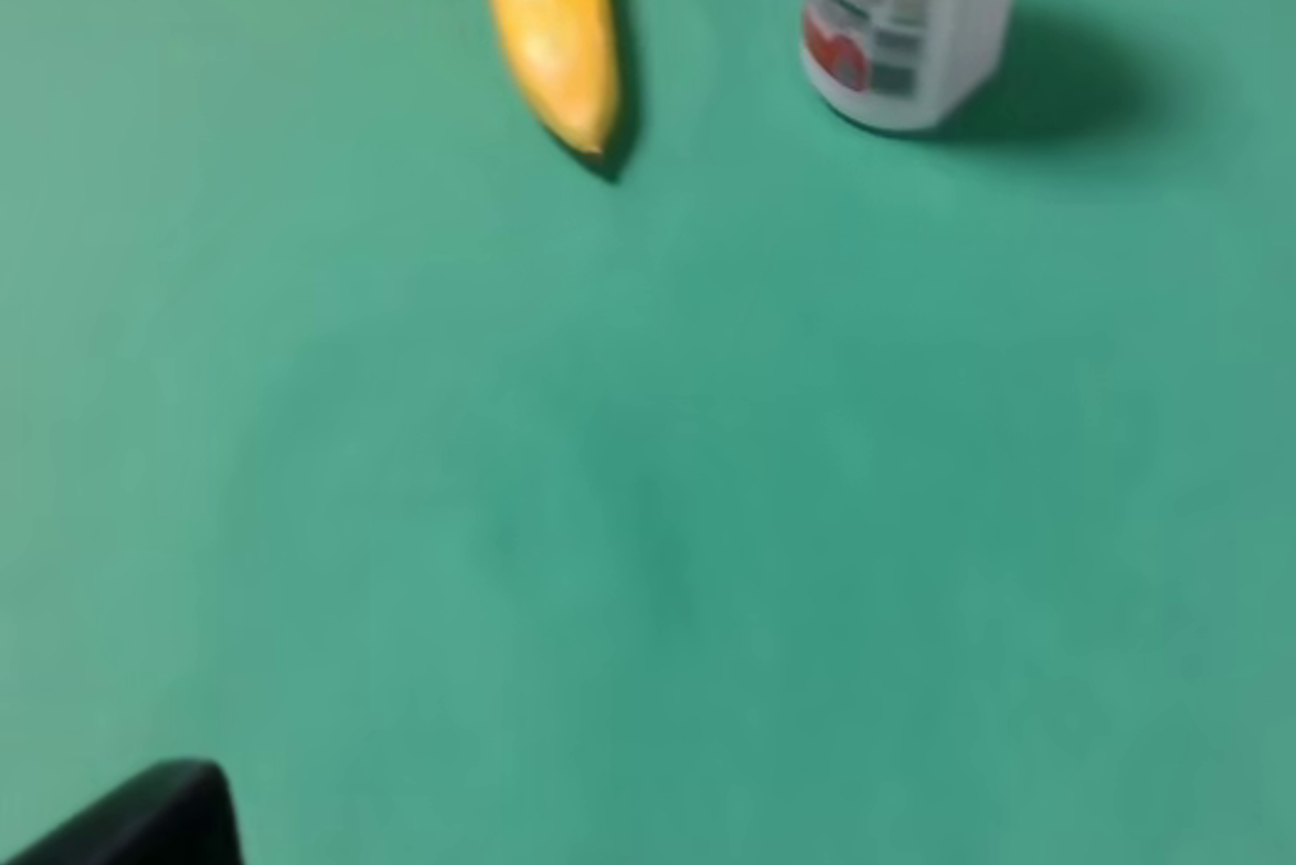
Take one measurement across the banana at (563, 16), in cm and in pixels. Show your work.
Actual size ≈ 3.2 cm
Edge pixels: (498, 28), (612, 8)
Size in pixels = sqrt((612 - 498)^2 + (28 - 8)^2) = 116 px
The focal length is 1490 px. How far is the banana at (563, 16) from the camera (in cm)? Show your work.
Depth = focal length * actual size / size in pixels = 1490 * 3.2 / 116 = 41.1 cm
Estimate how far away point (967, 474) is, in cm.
38.3
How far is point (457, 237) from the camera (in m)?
0.407
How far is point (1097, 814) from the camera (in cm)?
34.7
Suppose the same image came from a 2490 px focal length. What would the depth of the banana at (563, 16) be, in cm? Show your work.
Depth = focal length * actual size / size in pixels = 2490 * 3.2 / 116 = 68.7 cm
